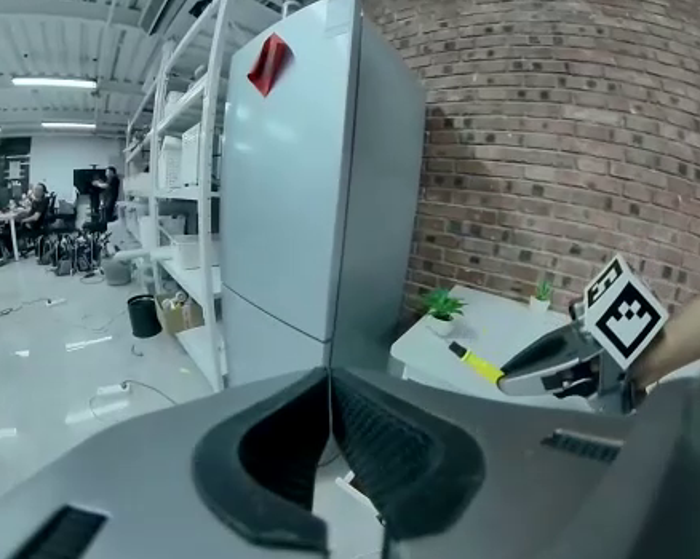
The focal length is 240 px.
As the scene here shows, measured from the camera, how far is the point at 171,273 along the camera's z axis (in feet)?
3.578

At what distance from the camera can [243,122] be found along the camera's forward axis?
576mm

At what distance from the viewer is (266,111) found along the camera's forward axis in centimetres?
51.8

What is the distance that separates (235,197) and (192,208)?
4.036 feet

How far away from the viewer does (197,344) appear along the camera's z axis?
3.868 feet

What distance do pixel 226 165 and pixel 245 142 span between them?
12.7cm

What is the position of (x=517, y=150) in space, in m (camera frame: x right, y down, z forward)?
(0.610, -0.441, 0.707)

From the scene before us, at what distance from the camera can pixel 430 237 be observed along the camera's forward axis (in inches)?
38.23

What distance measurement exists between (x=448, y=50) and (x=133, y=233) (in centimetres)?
294.6

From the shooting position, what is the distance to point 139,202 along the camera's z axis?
1.604m

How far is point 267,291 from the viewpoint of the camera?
65.2 cm

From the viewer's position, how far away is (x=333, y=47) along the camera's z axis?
380mm

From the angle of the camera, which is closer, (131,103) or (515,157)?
(515,157)

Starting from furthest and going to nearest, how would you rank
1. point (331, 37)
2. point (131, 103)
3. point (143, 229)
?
1. point (131, 103)
2. point (143, 229)
3. point (331, 37)

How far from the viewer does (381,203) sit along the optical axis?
0.646m

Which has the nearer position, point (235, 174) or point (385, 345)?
point (235, 174)

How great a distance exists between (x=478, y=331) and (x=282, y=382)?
0.608m

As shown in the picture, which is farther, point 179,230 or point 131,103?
point 131,103

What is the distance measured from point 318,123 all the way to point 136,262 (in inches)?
75.87

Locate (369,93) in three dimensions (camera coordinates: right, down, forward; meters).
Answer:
(0.057, -0.436, 0.472)

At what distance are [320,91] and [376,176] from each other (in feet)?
0.815

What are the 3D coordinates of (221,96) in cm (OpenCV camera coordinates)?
(-49.8, -72.0, 70.8)

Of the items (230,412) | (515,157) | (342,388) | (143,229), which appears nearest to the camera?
(230,412)
